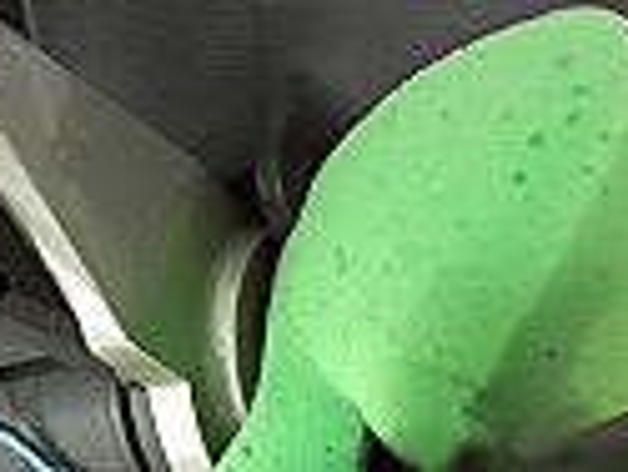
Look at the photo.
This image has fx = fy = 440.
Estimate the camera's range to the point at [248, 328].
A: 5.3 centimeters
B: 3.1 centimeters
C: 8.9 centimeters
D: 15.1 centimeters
D

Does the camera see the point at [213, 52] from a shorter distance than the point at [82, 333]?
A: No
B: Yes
A

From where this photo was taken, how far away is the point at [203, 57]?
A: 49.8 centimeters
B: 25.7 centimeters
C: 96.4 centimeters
B

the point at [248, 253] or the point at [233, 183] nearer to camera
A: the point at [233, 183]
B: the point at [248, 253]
B

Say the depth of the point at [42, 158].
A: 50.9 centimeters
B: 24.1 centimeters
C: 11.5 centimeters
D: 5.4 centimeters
C

